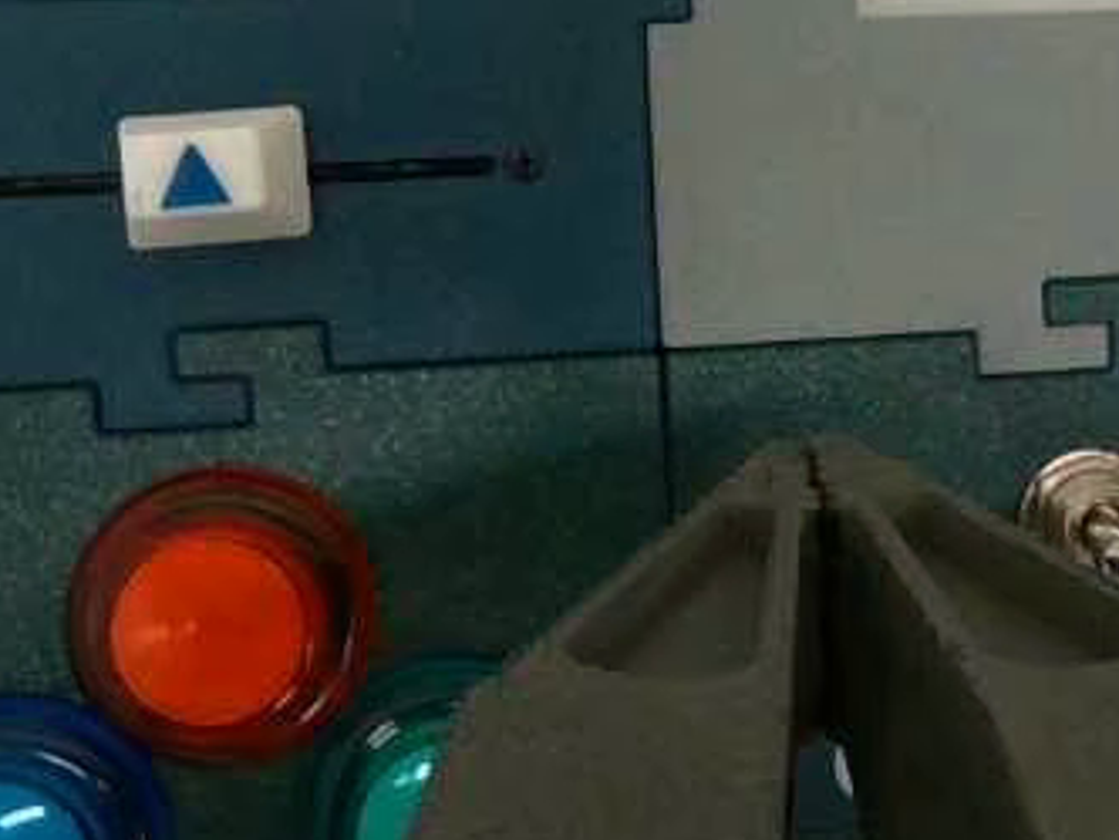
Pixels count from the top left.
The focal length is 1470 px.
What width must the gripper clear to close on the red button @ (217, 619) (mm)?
31 mm or so.
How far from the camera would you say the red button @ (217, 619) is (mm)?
I'd say 152 mm.
